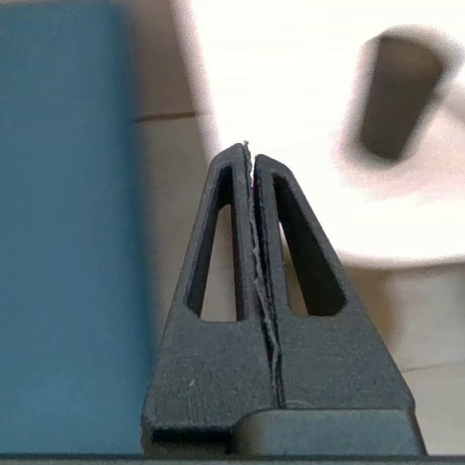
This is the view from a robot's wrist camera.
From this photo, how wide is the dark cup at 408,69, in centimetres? About 5.8 cm.
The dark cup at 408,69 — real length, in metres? Roughly 0.111 m at its longest.
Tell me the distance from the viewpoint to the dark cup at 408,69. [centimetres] The depth is 45.5 cm.
